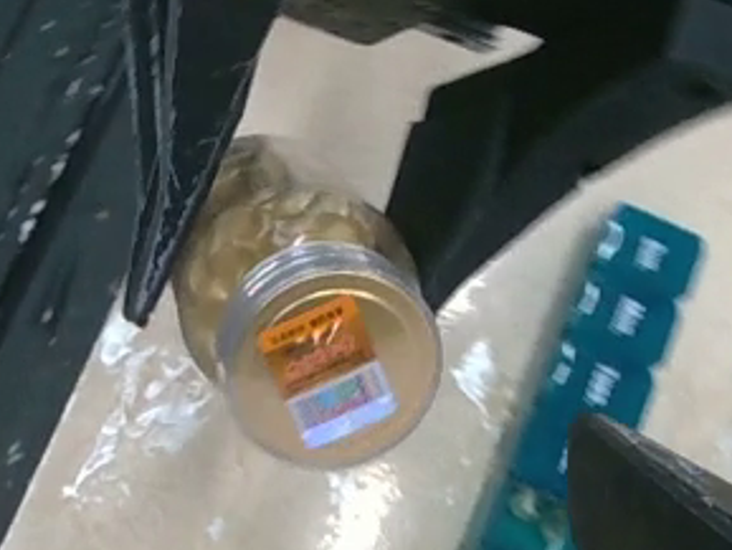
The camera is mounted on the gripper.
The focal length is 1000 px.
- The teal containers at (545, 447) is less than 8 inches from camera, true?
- No.
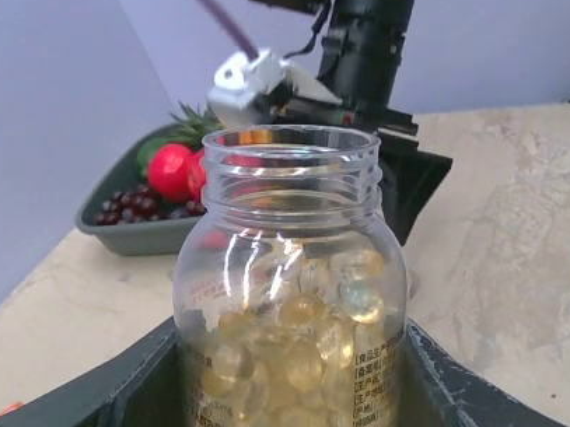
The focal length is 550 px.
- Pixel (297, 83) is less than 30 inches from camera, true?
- Yes.
